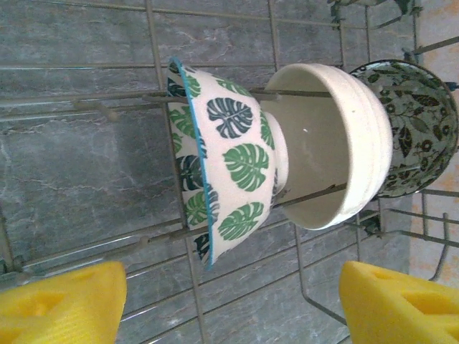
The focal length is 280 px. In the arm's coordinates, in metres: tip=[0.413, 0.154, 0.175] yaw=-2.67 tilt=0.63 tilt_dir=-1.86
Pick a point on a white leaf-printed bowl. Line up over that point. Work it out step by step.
White leaf-printed bowl: pixel (226, 161)
Spot straight below the gripper: (147, 210)
Error right in the image: about 0.010 m
Error up in the image: about 0.039 m
Image right, in the arm's axes = (cos(yaw), sin(yaw)) = (cos(-2.67), sin(-2.67)) = (-0.891, -0.454)
Image up, in the arm's axes = (-sin(yaw), cos(yaw)) = (0.454, -0.891)
Move = error right * image right + error up * image up = 0.010 * (-0.891, -0.454) + 0.039 * (0.454, -0.891) = (0.009, -0.039) m
Goal = tip + move = (0.413, 0.154) + (0.009, -0.039) = (0.422, 0.115) m
Distance to move = sqrt(0.009^2 + (-0.039)^2) = 0.040 m
Lined up before moving (within 0.02 m)? 0.040 >= 0.02, so no
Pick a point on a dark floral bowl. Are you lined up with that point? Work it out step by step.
Dark floral bowl: pixel (416, 125)
Spot straight below the gripper: (147, 210)
Error right in the image: about 0.227 m
Error up in the image: about 0.075 m
Image right, in the arm's axes = (cos(yaw), sin(yaw)) = (cos(-2.67), sin(-2.67)) = (-0.891, -0.454)
Image up, in the arm's axes = (-sin(yaw), cos(yaw)) = (0.454, -0.891)
Move = error right * image right + error up * image up = 0.227 * (-0.891, -0.454) + 0.075 * (0.454, -0.891) = (-0.168, -0.170) m
Goal = tip + move = (0.413, 0.154) + (-0.168, -0.170) = (0.245, -0.016) m
Distance to move = sqrt((-0.168)^2 + (-0.170)^2) = 0.239 m
Lined up (within 0.02 m)? 0.239 >= 0.02, so no
